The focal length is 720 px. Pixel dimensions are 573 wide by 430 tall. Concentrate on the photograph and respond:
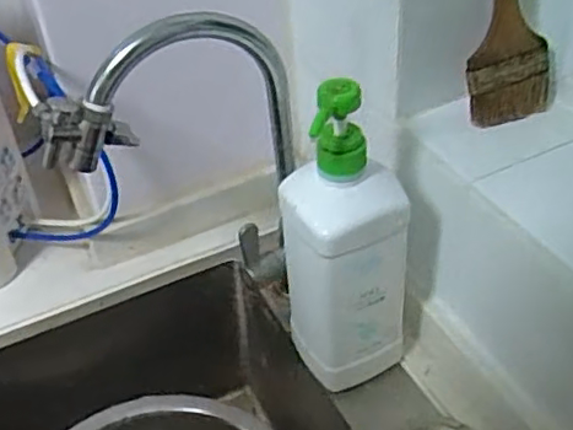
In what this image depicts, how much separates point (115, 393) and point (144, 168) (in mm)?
260

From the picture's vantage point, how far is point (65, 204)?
872mm

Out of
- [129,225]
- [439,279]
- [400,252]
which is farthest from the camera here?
[129,225]

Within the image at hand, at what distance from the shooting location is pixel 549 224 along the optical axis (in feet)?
1.684

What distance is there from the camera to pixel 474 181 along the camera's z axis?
20.84 inches

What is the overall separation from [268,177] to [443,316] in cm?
26.0

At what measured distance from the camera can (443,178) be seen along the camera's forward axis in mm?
548

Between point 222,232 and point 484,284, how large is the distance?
1.037 ft

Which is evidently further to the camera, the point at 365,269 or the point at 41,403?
the point at 41,403

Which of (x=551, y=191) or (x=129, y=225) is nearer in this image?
(x=551, y=191)

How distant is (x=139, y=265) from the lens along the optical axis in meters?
0.752

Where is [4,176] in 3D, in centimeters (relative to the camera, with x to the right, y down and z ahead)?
(-28.8, -3.9, 72.7)

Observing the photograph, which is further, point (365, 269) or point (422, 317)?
point (422, 317)

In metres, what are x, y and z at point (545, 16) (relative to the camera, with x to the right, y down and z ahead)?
(0.206, -0.158, 0.586)

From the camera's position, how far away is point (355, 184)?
516 millimetres

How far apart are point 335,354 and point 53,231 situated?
13.43 inches

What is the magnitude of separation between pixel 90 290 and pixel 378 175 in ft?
1.183

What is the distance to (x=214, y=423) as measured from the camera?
2.467 ft

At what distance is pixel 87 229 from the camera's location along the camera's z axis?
2.400ft

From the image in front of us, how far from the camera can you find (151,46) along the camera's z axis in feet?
1.680

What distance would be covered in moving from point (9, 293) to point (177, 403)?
21.0 cm

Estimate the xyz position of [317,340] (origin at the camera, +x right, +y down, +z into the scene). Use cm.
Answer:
(2.5, 10.2, 58.5)

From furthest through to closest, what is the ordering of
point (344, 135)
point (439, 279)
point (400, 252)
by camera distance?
point (439, 279)
point (400, 252)
point (344, 135)
